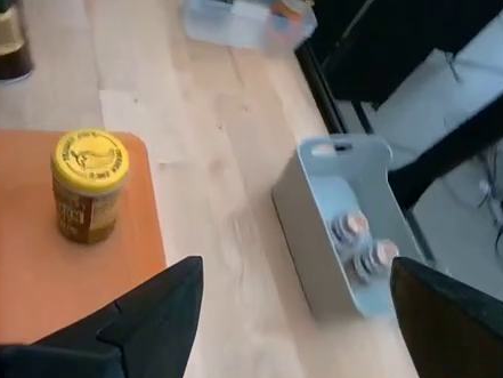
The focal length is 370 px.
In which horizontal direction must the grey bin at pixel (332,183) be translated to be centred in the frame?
Left.
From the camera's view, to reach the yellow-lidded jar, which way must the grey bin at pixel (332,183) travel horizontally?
Left.
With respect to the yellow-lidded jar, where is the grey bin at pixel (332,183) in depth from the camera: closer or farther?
Farther.
